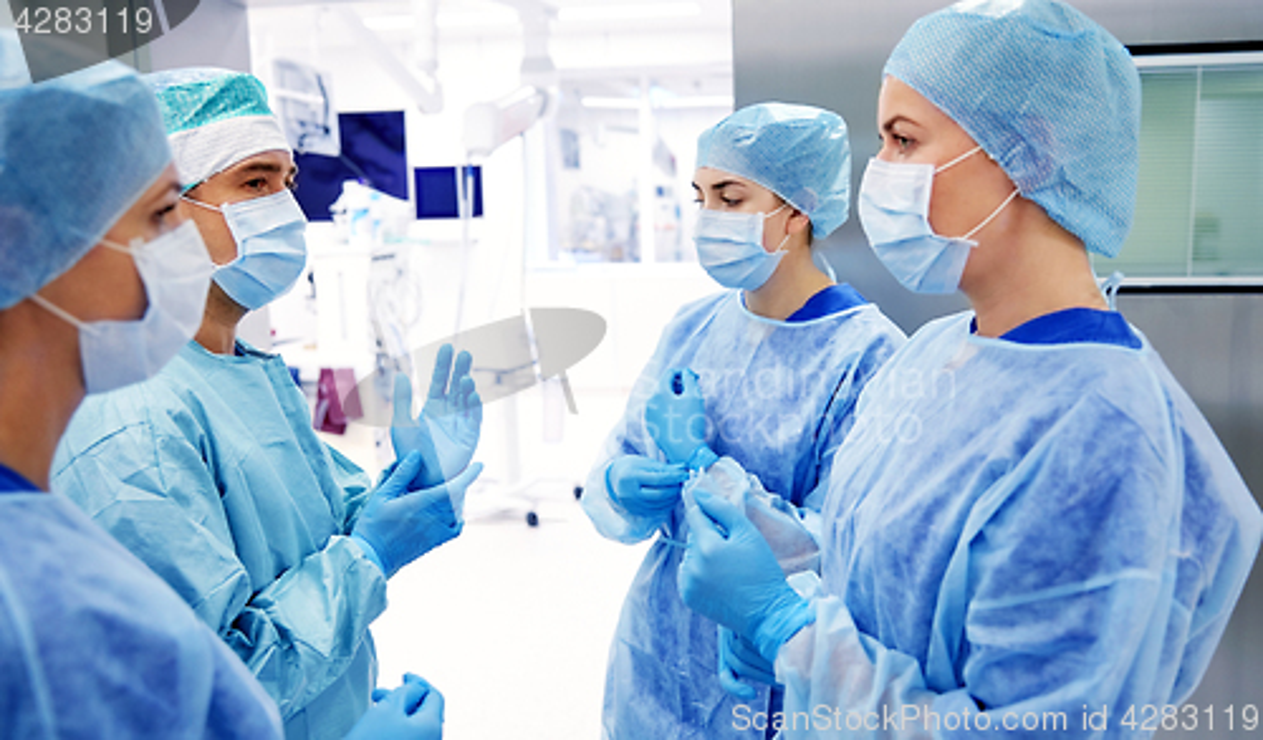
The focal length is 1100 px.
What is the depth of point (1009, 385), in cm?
97.2
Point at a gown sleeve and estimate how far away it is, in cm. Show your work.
Pixel: (213, 572)
Edges: (84, 450), (349, 660)
Apparent size = √((349 − 84)² + (660 − 450)²) = 338 px
Real size ≈ 32.2 cm
Distance = focal length × real size ÷ apparent size = 1100 × 32.2 ÷ 338 = 104.8 cm
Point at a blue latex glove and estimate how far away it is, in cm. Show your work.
Pixel: (738, 577)
Edges: (693, 491), (781, 645)
Apparent size = √((781 − 693)² + (645 − 491)²) = 177 px
Real size ≈ 17.4 cm
Distance = focal length × real size ÷ apparent size = 1100 × 17.4 ÷ 177 = 108.1 cm
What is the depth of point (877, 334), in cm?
139.3
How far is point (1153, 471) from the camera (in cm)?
88.3
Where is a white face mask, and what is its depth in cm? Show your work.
Pixel: (160, 322)
Edges: (87, 390), (200, 233)
Apparent size = √((200 − 87)² + (390 − 233)²) = 193 px
Real size ≈ 14.8 cm
Distance = focal length × real size ÷ apparent size = 1100 × 14.8 ÷ 193 = 84.4 cm
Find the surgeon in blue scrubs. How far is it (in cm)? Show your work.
Pixel: (751, 407)
Edges: (655, 736), (812, 109)
Apparent size = √((812 − 655)² + (736 − 109)²) = 646 px
Real size ≈ 85.8 cm
Distance = focal length × real size ÷ apparent size = 1100 × 85.8 ÷ 646 = 146.1 cm
